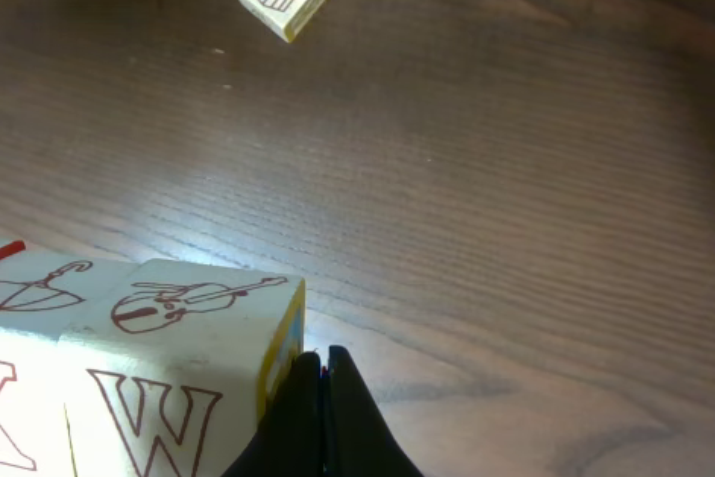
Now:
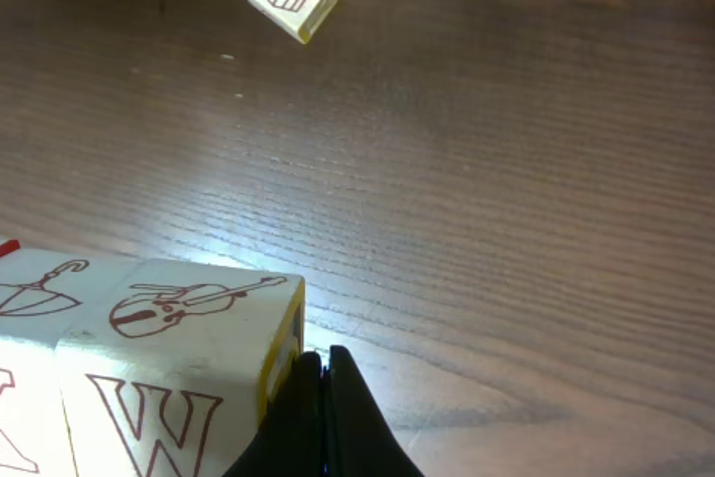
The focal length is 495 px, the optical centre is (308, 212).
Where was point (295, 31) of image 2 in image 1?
[281, 29]
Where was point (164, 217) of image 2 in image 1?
[152, 197]
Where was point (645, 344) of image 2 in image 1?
[583, 324]
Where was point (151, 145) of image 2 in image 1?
[143, 128]
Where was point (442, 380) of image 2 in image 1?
[403, 355]
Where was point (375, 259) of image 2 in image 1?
[345, 240]
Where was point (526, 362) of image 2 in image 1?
[478, 339]
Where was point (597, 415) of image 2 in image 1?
[540, 390]
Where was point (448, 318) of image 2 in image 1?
[410, 297]
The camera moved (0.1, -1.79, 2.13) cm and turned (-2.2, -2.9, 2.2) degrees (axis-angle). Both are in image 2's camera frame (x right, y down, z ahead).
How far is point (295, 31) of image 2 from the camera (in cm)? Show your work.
In image 1: (281, 29)
Lens distortion: small
Corrected for the turn = (281, 29) rotated by (2.2, 2.9, -2.2) degrees = (298, 8)
Parallax in y = 8 - 31 = -23 px
Pixels from centre = 8 - 212 = -204 px
Depth = (focal length × move down - pixels from centre × move ahead) / parallax = (495 × (-1.79) - (-204) × 2.13) / (-23) = (-886.05 - (-434.52)) / (-23) = -451.53 / (-23) = 19.6 cm
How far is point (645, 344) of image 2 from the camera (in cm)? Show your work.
In image 1: (583, 324)
Lens distortion: small
Corrected for the turn = (583, 324) rotated by (2.2, 2.9, -2.2) degrees = (618, 296)
Parallax in y = 296 - 344 = -48 px
Pixels from centre = 296 - 212 = 84 px
Depth = (focal length × move down - pixels from centre × move ahead) / parallax = (495 × (-1.79) - 84 × 2.13) / (-48) = (-886.05 - 178.92) / (-48) = -1064.97 / (-48) = 22.2 cm
